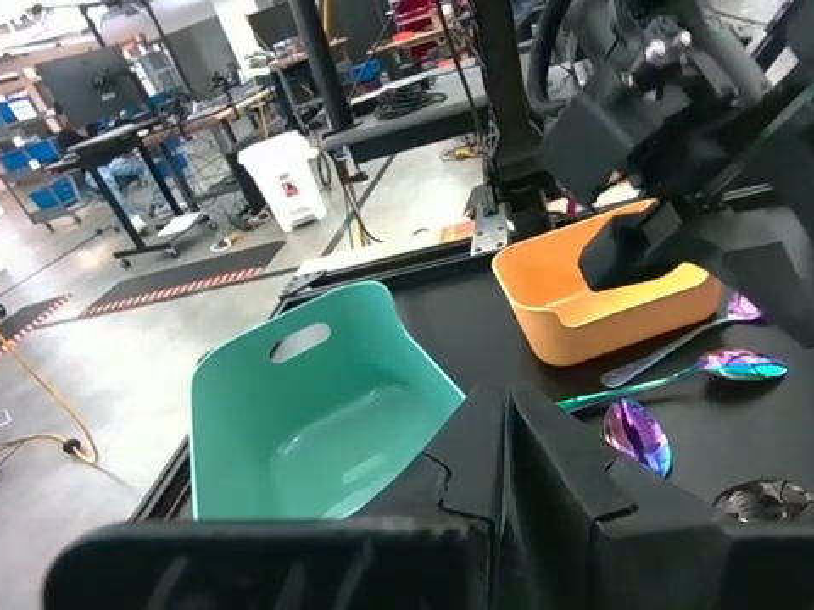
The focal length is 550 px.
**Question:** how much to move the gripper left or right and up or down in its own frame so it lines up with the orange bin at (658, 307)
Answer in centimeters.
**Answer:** Right 16.9 cm and down 10.7 cm

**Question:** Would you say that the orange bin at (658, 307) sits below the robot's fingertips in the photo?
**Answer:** No

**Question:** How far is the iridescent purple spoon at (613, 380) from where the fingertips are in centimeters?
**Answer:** ~39.4 cm

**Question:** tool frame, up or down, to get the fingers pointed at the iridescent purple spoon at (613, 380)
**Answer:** Down

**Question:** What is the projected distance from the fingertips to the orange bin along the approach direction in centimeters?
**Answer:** ~35.9 cm

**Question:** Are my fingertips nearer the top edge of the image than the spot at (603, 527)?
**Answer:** Yes

